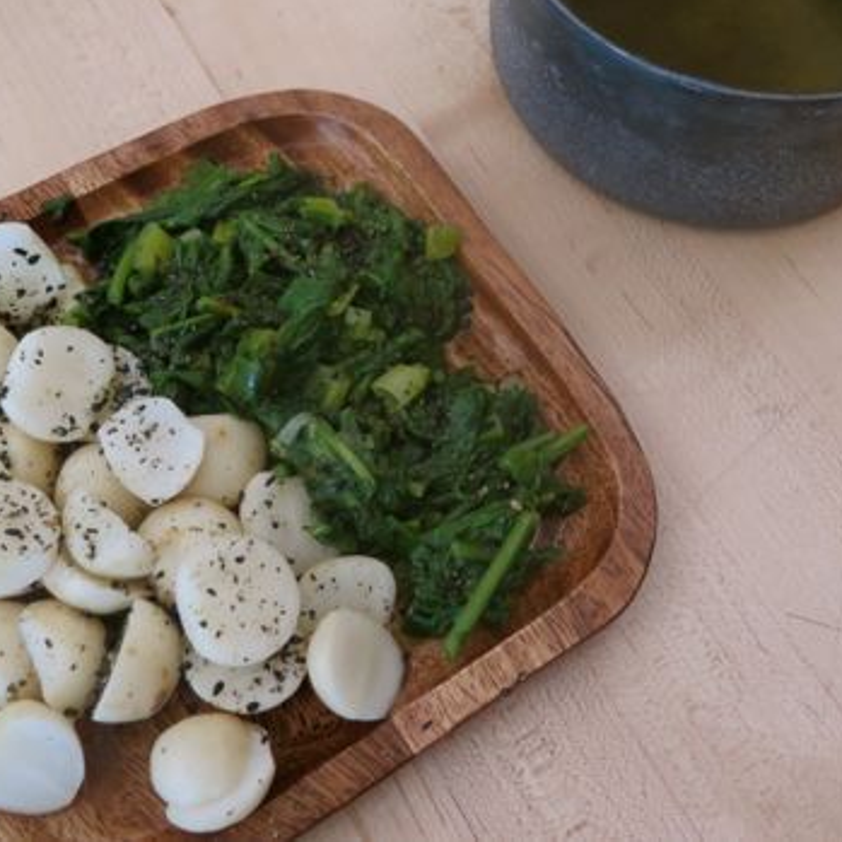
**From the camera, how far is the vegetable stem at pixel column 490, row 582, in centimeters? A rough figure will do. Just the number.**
48

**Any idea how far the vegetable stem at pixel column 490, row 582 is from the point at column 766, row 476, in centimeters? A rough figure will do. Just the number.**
9

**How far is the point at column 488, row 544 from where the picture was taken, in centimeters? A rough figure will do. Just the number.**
49

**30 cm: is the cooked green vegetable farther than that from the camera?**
yes

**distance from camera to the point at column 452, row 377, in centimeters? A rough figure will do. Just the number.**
52

